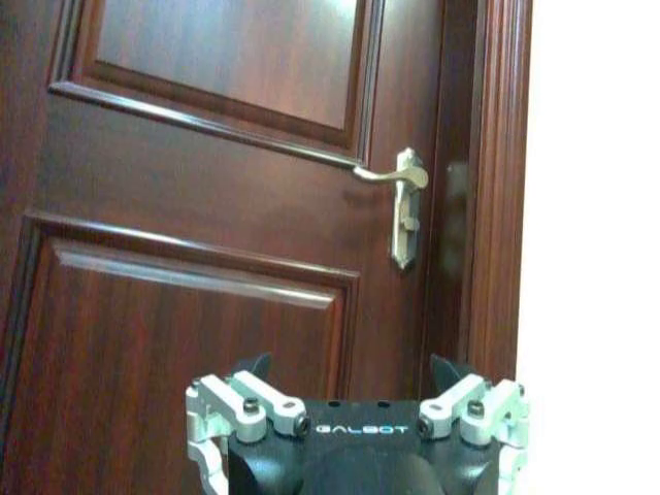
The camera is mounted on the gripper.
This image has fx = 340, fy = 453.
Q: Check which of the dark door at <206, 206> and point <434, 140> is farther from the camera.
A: point <434, 140>
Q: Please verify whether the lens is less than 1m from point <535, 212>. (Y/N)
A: Y
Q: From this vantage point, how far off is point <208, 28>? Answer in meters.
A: 0.490m
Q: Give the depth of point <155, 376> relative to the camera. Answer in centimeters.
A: 44.5cm
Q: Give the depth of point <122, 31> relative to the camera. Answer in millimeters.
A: 460mm
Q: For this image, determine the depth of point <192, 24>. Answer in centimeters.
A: 48.4cm
